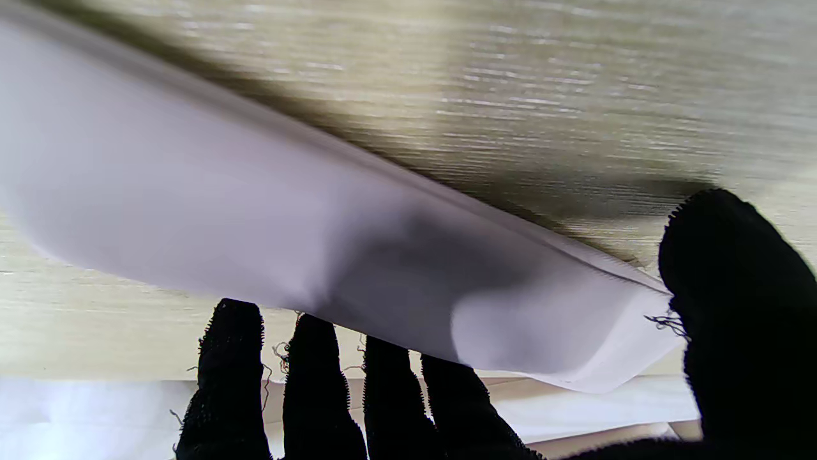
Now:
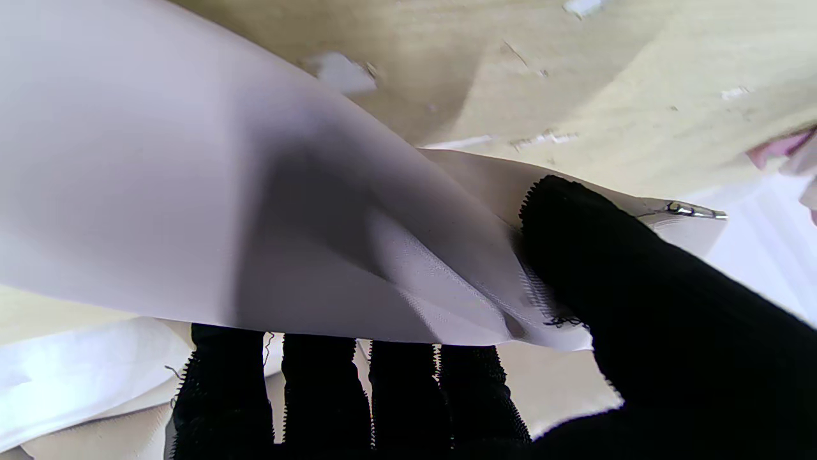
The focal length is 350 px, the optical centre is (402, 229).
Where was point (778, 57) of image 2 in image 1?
out of view
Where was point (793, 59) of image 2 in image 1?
out of view
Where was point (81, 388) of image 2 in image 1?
[91, 442]
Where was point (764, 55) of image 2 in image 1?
out of view
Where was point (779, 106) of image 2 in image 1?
out of view
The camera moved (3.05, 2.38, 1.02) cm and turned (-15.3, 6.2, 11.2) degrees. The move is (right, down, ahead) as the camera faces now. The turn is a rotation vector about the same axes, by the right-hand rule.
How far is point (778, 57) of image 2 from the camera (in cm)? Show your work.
In image 1: out of view, so can't triangulate
Depth ≈ 17.4 cm
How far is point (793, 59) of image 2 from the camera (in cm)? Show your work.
In image 1: out of view, so can't triangulate
Depth ≈ 18.0 cm
